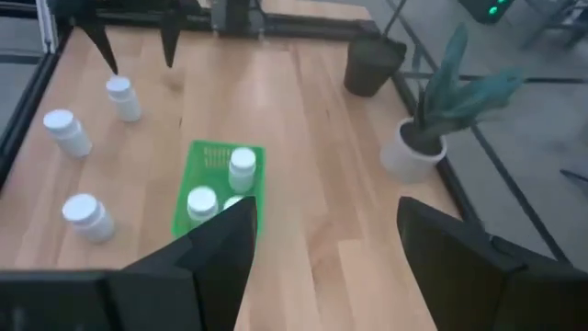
teleop check: sideways distance from claw to the basket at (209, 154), in cm? No need to be exact.

Left by 15 centimeters.

Estimate depth: the basket. (Unit: cm) No need to be exact.

48 centimeters.

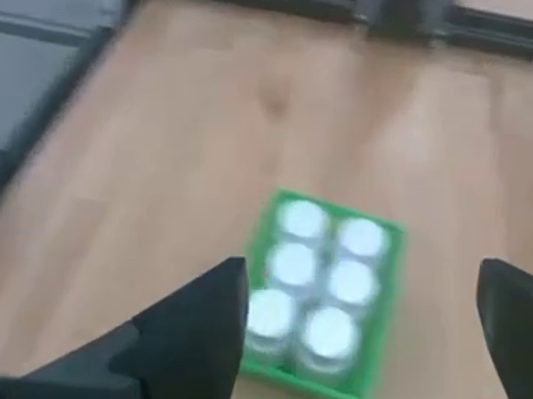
Estimate depth: the bottle at (328, 349). (Unit: cm) No need to be exact.

32 centimeters.

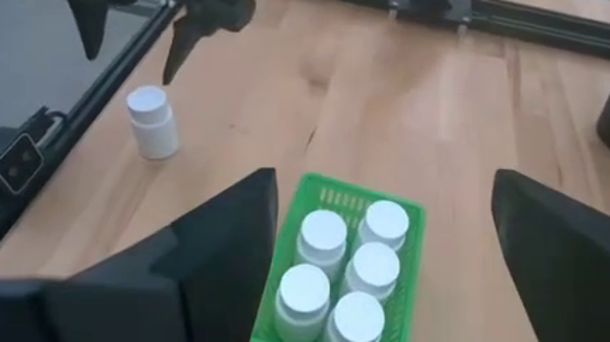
Estimate depth: the basket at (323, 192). (Unit: cm) No need to be exact.

42 centimeters.

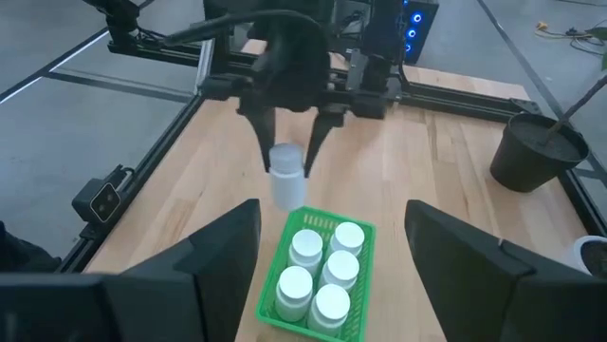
Estimate depth: the bottle at (294, 286). (Unit: cm) No need to be exact.

32 centimeters.

